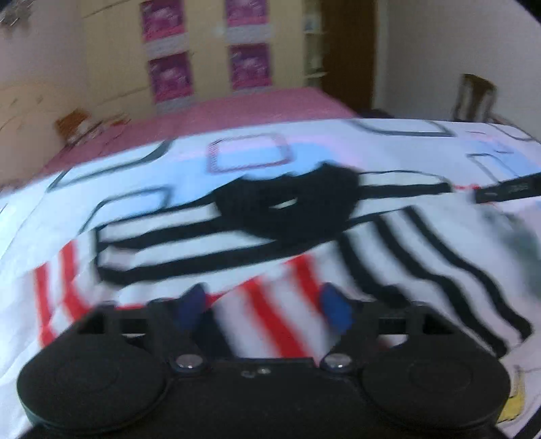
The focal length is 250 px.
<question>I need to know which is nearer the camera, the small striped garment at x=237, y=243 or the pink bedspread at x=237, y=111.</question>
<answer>small striped garment</answer>
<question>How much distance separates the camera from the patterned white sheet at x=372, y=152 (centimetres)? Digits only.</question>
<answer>35.2</answer>
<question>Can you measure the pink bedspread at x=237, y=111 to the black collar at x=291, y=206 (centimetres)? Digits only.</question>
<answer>130.1</answer>
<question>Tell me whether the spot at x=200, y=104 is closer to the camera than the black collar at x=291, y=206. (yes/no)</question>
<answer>no</answer>
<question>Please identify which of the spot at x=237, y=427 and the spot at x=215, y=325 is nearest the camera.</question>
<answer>spot at x=237, y=427</answer>
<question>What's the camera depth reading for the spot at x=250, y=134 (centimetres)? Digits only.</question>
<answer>41.8</answer>
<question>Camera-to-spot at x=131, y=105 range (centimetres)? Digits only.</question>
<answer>193.3</answer>
